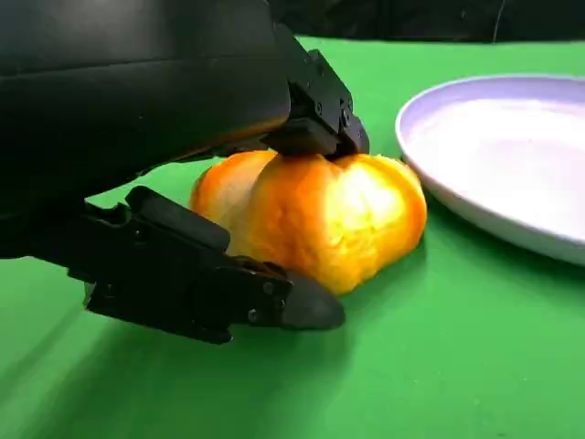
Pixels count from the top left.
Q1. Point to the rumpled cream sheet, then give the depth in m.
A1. Rumpled cream sheet not found.

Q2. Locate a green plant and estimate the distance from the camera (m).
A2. No green plant visible.

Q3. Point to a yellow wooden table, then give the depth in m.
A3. Not in this picture.

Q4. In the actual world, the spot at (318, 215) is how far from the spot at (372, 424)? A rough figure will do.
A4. 0.06 m.

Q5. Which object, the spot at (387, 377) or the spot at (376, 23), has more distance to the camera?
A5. The spot at (376, 23).

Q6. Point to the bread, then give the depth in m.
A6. (320, 214), 0.12 m

